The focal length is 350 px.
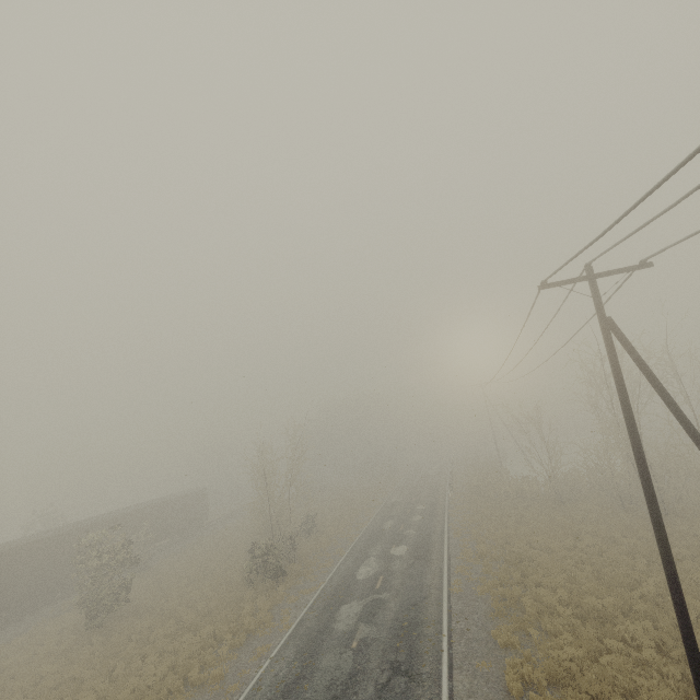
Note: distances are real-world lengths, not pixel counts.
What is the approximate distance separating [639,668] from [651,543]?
1032 centimetres

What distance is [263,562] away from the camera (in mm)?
23266

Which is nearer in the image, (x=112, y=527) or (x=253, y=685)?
(x=253, y=685)

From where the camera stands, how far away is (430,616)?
15531 millimetres

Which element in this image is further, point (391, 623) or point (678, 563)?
point (678, 563)

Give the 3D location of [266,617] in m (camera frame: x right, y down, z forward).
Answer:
(-4.29, 13.71, 17.94)

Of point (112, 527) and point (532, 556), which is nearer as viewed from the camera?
point (532, 556)

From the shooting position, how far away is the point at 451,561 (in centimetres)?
2127

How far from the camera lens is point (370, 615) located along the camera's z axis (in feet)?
53.7

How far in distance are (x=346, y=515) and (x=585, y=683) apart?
2913 cm

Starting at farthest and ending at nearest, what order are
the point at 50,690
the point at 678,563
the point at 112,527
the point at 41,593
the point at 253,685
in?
the point at 41,593, the point at 112,527, the point at 678,563, the point at 50,690, the point at 253,685

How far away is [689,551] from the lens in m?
16.7

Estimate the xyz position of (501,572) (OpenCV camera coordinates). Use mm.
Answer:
(7872, 11566, 18188)

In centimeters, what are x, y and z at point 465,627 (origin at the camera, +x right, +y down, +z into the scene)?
(482, 1158, 1462)

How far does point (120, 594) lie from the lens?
862 inches

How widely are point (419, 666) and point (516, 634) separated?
4.14 meters

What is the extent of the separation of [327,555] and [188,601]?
9521 millimetres

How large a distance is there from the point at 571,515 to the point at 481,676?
17.7 meters

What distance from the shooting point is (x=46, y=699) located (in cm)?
1423

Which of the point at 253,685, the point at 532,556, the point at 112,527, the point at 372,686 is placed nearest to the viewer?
the point at 372,686

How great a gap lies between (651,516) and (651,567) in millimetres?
11342
